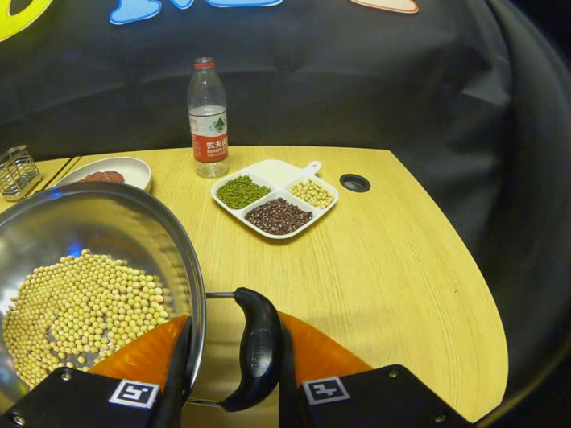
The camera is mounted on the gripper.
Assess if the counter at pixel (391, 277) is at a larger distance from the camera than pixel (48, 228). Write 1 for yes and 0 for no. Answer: 1
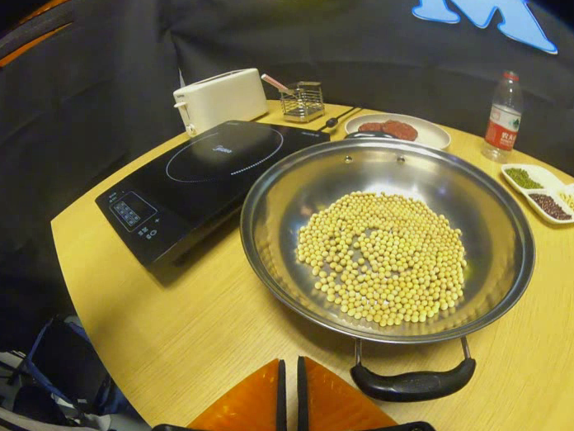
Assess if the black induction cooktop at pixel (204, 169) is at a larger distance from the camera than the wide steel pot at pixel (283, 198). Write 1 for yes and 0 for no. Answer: 1
